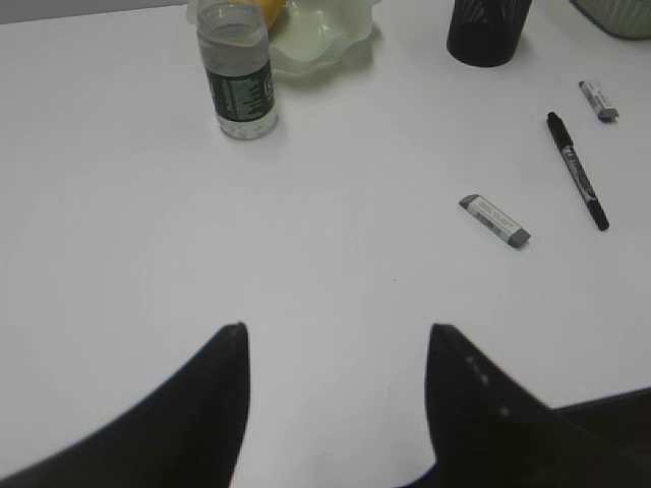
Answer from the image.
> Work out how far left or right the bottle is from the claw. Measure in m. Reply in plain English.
Estimate: 0.082 metres left.
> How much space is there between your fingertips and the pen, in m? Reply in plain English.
My estimate: 0.418 metres.
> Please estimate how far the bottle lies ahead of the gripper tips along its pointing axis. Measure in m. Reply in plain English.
Still 0.349 metres.
